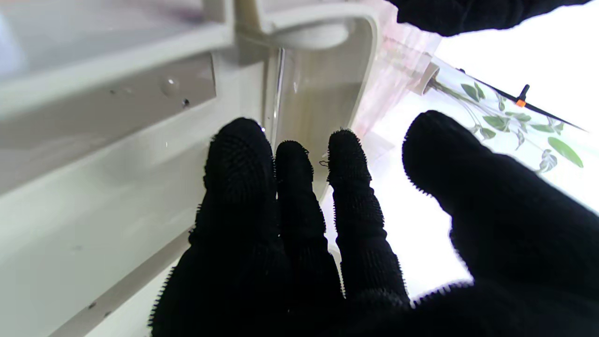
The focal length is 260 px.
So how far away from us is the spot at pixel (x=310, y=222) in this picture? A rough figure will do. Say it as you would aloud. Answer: ten centimetres
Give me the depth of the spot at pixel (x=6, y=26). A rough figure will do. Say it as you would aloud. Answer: eight centimetres
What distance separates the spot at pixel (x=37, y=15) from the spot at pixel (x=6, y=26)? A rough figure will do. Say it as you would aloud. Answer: one centimetre
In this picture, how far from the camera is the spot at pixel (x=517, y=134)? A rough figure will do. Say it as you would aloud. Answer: seventy-four centimetres
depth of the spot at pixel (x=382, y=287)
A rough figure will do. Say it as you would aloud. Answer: nine centimetres
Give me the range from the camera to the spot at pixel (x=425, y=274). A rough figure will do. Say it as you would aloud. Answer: forty-one centimetres
